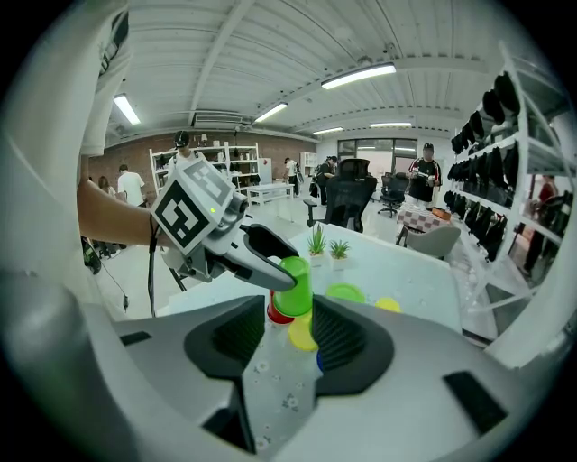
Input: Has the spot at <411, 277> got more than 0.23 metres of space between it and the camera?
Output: Yes
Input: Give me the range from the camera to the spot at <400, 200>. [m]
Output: ~2.88 metres
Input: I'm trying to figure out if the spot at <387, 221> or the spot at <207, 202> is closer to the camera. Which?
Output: The spot at <207, 202>
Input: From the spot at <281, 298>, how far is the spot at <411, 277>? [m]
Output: ~0.42 metres
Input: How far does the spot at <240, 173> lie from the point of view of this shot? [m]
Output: ~3.79 metres
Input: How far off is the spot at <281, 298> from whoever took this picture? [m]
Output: ~0.19 metres
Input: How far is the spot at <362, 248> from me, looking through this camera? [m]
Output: ~0.50 metres
